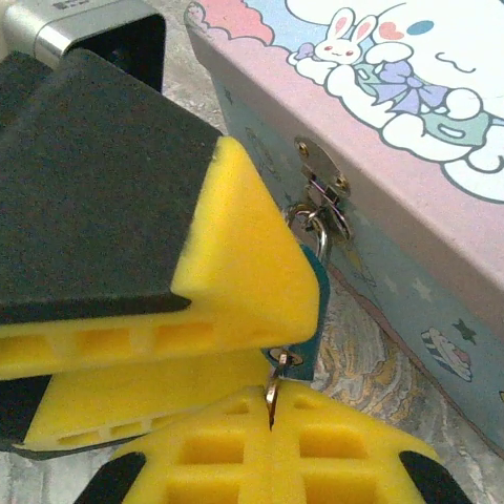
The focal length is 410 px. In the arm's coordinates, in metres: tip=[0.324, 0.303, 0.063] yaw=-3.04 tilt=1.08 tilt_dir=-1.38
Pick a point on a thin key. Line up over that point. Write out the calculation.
Thin key: at (273, 380)
Spot straight below the gripper: (271, 407)
Offset right in the picture ≈ 0.002 m
Offset up in the picture ≈ 0.005 m
Picture right, in the arm's axes = (cos(yaw), sin(yaw)) = (cos(-3.04), sin(-3.04)) = (-0.995, -0.101)
Picture up, in the arm's axes = (-sin(yaw), cos(yaw)) = (0.101, -0.995)
Move = offset right × picture right + offset up × picture up = 0.002 × (-0.995, -0.101) + 0.005 × (0.101, -0.995) = (-0.001, -0.005) m
New position = tip + move = (0.324, 0.303) + (-0.001, -0.005) = (0.323, 0.298) m
Distance to move = √((-0.001)² + (-0.005)²) = 0.005 m
Already lined up (within 0.02 m)? 0.005 < 0.02, so yes
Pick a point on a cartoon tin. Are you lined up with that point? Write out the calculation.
Cartoon tin: at (434, 158)
Spot straight below the gripper: (271, 407)
Offset right in the picture ≈ 0.040 m
Offset up in the picture ≈ 0.041 m
Picture right, in the arm's axes = (cos(yaw), sin(yaw)) = (cos(-3.04), sin(-3.04)) = (-0.995, -0.101)
Picture up, in the arm's axes = (-sin(yaw), cos(yaw)) = (0.101, -0.995)
Move = offset right × picture right + offset up × picture up = 0.040 × (-0.995, -0.101) + 0.041 × (0.101, -0.995) = (-0.036, -0.045) m
New position = tip + move = (0.324, 0.303) + (-0.036, -0.045) = (0.288, 0.258) m
Distance to move = √((-0.036)² + (-0.045)²) = 0.058 m
Lined up (within 0.02 m)? 0.058 ≥ 0.02, so no
